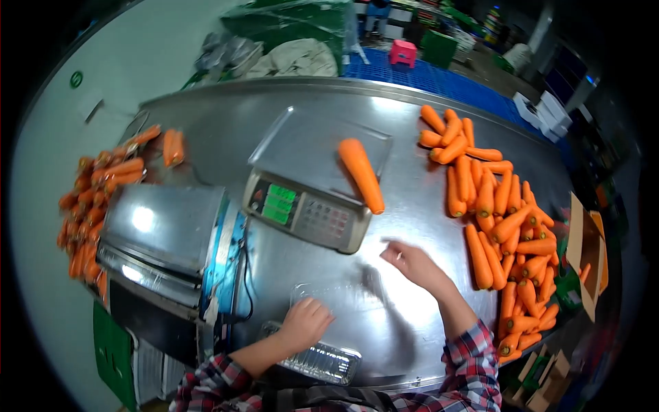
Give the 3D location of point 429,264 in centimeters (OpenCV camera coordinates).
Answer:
(16.2, 9.8, 32.4)

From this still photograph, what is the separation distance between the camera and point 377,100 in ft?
2.601

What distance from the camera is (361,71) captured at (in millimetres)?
1880

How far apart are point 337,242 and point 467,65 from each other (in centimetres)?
304.0

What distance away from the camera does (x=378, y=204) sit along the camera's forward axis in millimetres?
434

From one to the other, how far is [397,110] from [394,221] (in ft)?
1.517

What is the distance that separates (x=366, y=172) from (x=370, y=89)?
1.854ft

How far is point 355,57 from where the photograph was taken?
195.9 centimetres

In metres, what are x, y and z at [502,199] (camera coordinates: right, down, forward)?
(0.534, -0.021, 0.509)

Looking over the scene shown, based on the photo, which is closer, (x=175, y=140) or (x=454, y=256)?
(x=454, y=256)

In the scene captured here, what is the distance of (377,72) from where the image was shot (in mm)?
1898

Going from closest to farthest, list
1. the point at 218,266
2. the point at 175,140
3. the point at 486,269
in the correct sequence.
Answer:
1. the point at 218,266
2. the point at 486,269
3. the point at 175,140

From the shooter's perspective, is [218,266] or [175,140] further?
[175,140]

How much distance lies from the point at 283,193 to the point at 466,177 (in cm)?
54.7

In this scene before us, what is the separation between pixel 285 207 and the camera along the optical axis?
0.527 metres

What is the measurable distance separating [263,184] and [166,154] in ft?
1.481

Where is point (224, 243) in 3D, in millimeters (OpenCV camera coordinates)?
(-239, 80, 413)

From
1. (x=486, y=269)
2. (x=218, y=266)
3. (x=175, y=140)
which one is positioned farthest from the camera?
(x=175, y=140)

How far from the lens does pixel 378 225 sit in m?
0.565

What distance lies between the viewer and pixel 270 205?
530 millimetres

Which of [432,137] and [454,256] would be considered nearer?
[454,256]

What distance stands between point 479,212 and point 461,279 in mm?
207

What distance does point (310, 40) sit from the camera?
1.314m
